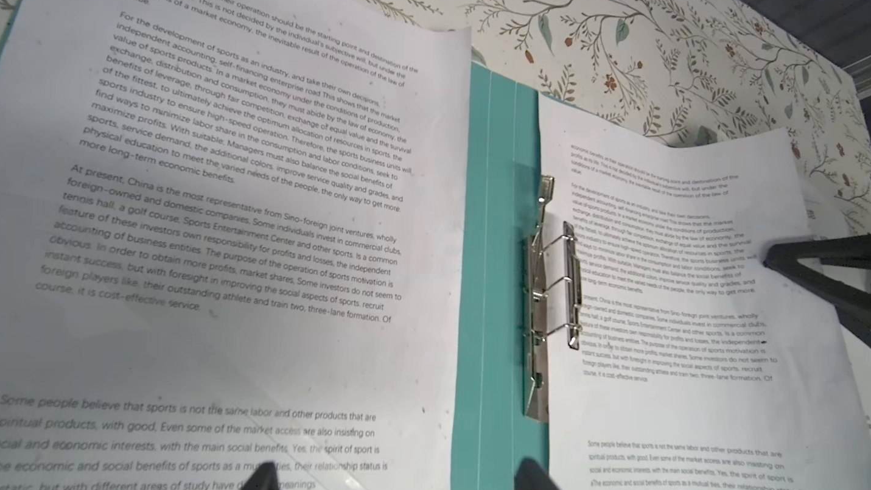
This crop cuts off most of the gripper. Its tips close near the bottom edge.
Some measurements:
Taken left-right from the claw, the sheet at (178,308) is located 9 cm left.
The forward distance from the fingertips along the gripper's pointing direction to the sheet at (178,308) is 8 cm.
